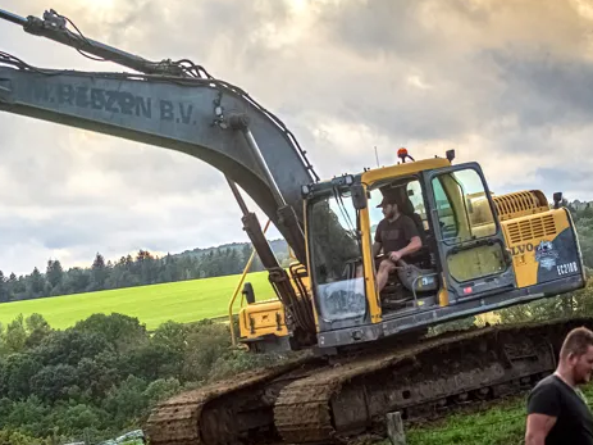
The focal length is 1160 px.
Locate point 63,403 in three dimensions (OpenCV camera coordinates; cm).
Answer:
(-1002, 777, 4911)

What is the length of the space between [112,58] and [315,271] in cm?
382

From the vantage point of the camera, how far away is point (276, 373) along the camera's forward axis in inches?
640

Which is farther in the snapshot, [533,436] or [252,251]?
[252,251]

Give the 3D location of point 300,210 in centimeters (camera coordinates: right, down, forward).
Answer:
(5, -16, 1600)

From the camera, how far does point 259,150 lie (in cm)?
1582

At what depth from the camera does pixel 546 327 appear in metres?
17.2

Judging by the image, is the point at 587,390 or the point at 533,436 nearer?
the point at 533,436

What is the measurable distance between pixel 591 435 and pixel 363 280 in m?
7.97

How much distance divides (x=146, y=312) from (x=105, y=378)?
22.4 m

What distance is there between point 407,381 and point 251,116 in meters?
4.17

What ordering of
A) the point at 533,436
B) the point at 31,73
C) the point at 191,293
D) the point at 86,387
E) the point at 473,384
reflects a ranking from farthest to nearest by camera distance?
the point at 191,293, the point at 86,387, the point at 473,384, the point at 31,73, the point at 533,436

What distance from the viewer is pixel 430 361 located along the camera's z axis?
51.2ft

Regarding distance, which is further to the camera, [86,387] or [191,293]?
[191,293]

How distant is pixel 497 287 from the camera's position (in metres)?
15.6

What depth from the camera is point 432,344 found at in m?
15.2

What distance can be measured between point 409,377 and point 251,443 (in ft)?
8.05

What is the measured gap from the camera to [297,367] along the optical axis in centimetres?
1652

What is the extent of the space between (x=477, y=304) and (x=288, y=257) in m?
2.78

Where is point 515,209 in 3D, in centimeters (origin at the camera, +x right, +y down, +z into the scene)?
(319, -18, 1706)

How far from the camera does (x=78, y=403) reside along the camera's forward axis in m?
49.5

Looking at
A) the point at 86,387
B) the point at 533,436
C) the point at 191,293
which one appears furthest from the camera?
the point at 191,293

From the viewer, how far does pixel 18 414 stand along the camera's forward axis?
1813 inches
